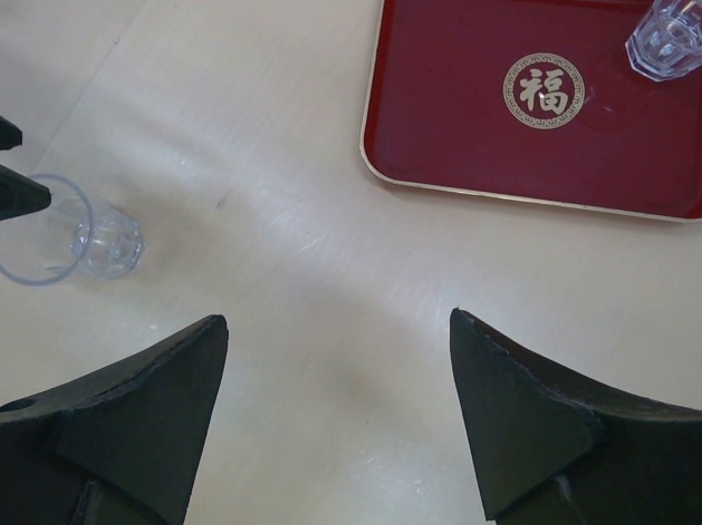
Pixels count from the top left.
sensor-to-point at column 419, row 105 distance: 12.0 inches
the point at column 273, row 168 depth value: 12.2 inches
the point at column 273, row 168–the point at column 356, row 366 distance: 5.8 inches
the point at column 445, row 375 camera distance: 11.3 inches
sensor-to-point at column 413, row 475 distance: 11.1 inches
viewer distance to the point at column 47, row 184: 12.6 inches
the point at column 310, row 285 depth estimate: 11.8 inches
